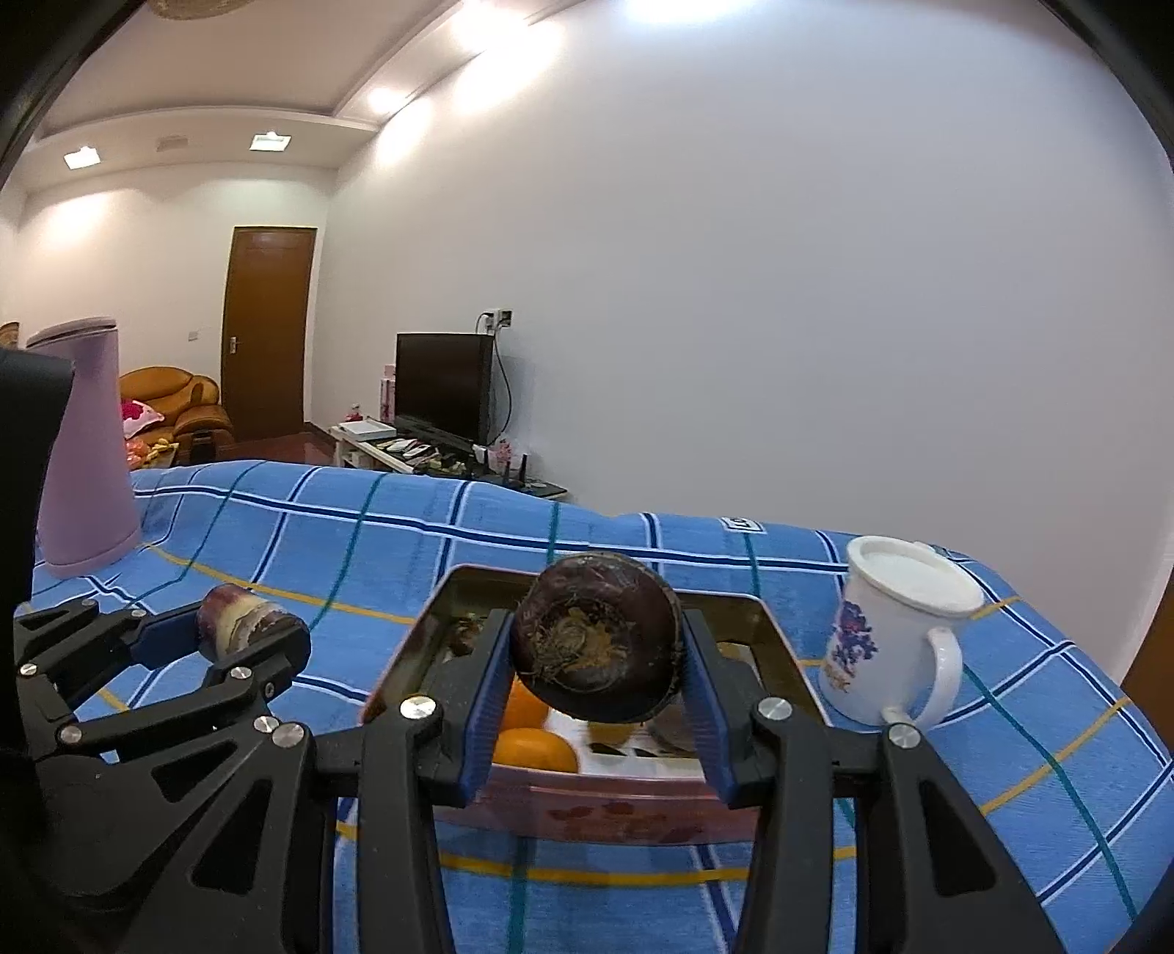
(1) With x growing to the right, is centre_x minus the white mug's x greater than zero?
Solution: No
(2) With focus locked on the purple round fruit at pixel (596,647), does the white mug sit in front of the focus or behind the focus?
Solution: Behind the focus
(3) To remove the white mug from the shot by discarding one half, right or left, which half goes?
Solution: Right
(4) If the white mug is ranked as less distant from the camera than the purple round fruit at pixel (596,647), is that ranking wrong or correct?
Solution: Wrong
